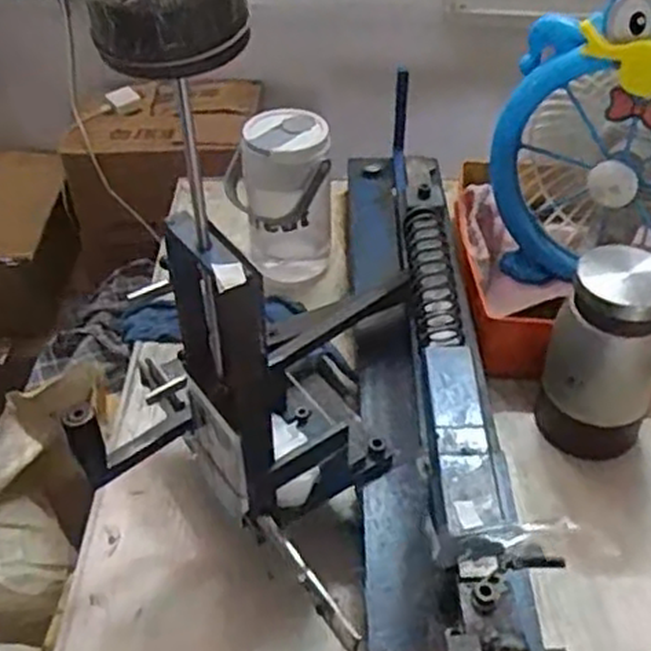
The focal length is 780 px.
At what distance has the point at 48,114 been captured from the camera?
1.548m

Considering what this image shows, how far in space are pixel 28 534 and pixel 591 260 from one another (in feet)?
1.827

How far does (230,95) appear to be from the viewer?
1246 mm

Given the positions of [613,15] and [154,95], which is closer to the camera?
[613,15]

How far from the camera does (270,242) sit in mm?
764

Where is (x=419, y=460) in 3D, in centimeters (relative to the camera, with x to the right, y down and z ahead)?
(6.5, 9.2, 54.9)

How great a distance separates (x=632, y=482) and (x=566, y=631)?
0.137 meters

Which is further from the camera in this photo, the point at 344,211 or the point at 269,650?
the point at 344,211

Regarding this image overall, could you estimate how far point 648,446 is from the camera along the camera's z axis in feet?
1.995

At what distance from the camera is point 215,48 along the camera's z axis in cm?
28.0

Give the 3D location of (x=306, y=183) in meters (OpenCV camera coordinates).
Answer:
(-0.017, -0.124, 0.677)

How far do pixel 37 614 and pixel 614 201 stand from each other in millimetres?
644

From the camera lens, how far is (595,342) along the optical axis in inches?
21.75

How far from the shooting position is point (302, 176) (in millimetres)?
687

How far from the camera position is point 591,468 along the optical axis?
0.623 meters

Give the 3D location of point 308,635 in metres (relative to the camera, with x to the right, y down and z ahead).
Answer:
(-0.010, 0.197, 0.516)

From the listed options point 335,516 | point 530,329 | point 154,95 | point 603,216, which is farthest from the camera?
point 154,95

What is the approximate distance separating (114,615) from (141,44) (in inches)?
15.36

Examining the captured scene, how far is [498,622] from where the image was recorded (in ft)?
1.165

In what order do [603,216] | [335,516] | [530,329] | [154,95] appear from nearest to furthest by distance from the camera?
1. [335,516]
2. [530,329]
3. [603,216]
4. [154,95]

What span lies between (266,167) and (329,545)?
32.7 centimetres

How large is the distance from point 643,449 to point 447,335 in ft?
0.727
